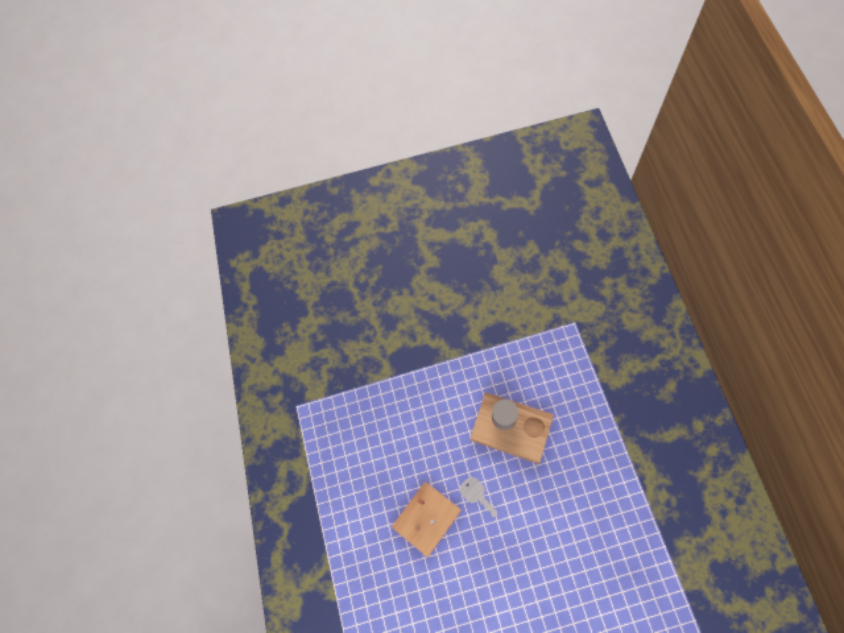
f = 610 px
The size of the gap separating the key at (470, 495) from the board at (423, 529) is 13 mm.
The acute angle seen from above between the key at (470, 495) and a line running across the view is 47 degrees.
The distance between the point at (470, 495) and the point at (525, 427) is 106 mm.
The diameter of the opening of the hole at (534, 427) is 25 mm.
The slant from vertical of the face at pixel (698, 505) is 90 degrees.
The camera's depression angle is 69 degrees.
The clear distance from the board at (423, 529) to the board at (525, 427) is 73 mm.
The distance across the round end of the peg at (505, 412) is 31 mm.
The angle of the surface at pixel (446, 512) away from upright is 90 degrees.
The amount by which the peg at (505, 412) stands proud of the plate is 34 mm.
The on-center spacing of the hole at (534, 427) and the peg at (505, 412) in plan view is 38 mm.
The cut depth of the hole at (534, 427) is 7 mm.
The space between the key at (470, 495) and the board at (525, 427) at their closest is 41 mm.
